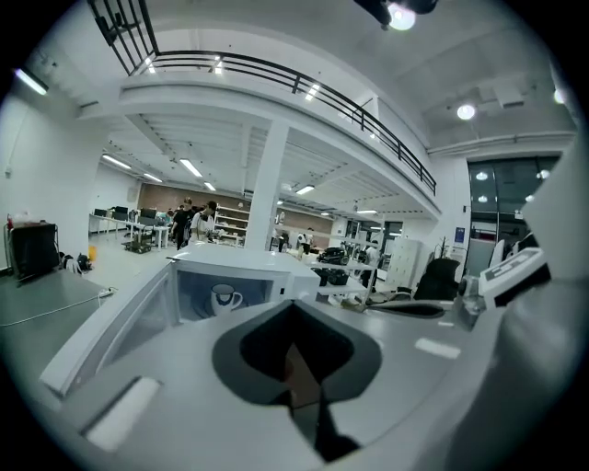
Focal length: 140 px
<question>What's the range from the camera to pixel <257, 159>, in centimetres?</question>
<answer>284.6cm</answer>
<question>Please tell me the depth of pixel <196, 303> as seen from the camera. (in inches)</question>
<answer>15.7in</answer>
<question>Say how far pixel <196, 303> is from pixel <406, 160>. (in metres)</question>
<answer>4.190m</answer>
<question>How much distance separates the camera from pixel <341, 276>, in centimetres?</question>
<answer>216.6cm</answer>
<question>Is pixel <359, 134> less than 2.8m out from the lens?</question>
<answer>Yes</answer>
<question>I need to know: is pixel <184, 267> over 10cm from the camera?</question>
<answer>Yes</answer>
